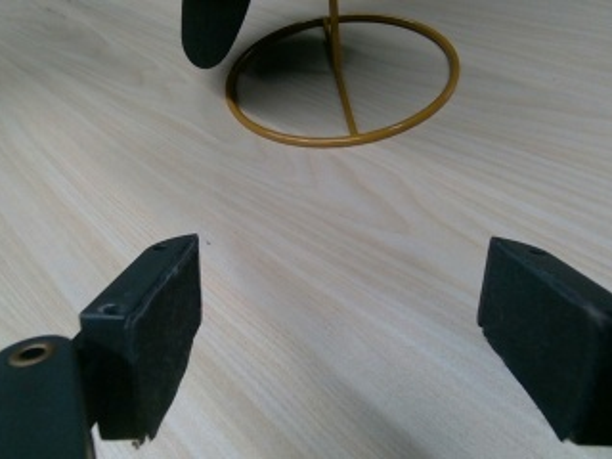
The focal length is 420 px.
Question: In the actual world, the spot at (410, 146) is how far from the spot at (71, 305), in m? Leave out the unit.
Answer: 0.194

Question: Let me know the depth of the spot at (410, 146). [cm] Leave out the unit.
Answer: 23.5

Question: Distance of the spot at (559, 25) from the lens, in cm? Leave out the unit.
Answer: 29.1

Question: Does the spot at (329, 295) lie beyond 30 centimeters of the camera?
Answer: No

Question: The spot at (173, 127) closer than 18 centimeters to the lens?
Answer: No

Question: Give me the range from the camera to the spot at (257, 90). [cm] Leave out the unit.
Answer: 29.1

